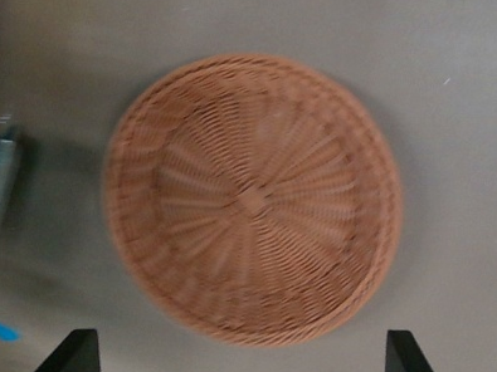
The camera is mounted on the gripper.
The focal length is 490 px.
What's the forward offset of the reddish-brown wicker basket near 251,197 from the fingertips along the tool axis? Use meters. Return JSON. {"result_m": 0.343}
